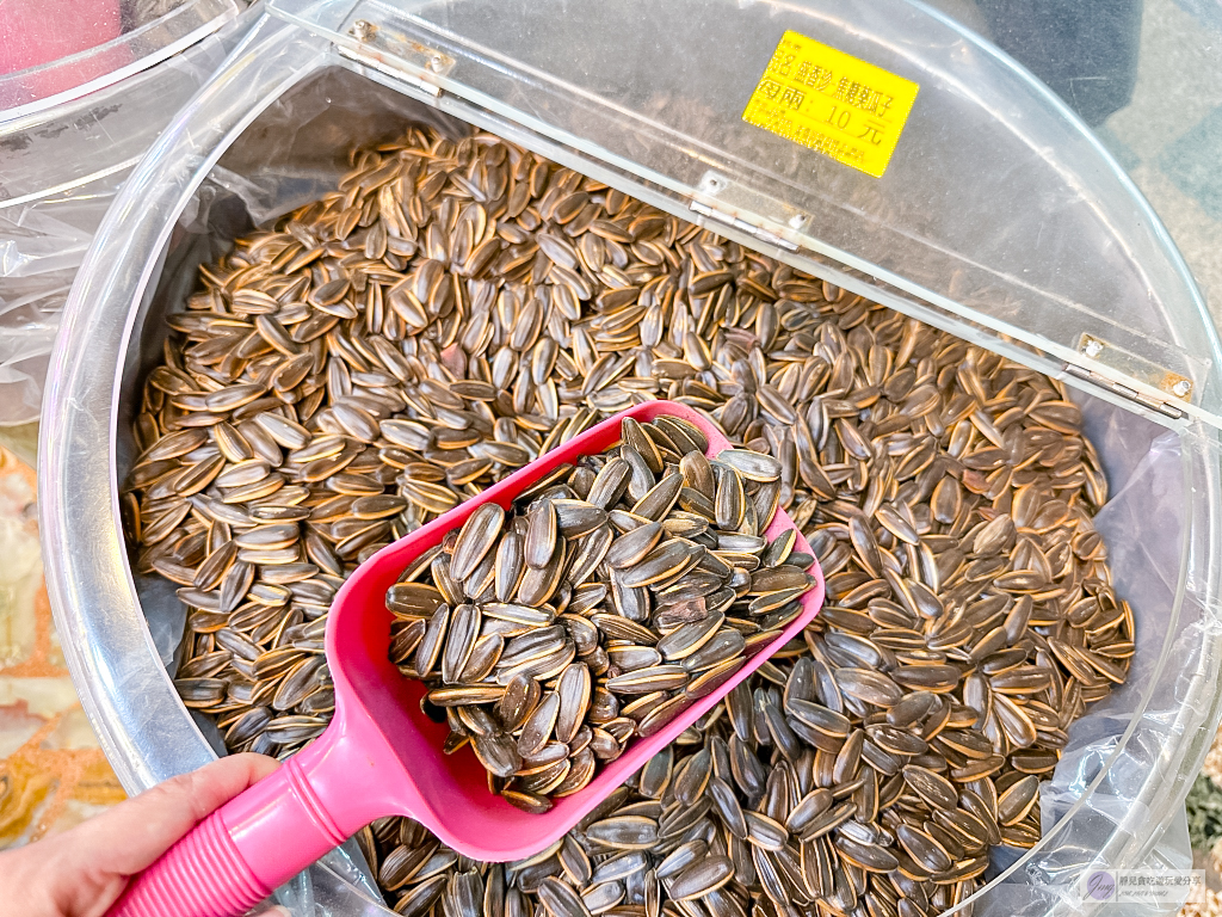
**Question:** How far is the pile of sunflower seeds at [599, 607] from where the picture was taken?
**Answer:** Around 29.5 cm.

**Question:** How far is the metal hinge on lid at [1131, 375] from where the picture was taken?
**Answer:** Looks like 33.0 cm.

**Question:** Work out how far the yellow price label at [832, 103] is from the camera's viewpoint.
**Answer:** That's 34.9 cm.

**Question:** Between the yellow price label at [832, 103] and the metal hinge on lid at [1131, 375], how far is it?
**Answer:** About 13.0 cm, straight-line.

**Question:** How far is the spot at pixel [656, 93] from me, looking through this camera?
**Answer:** 34.6 cm or so.

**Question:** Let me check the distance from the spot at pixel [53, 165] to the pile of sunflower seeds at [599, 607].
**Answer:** It's about 24.0 cm.

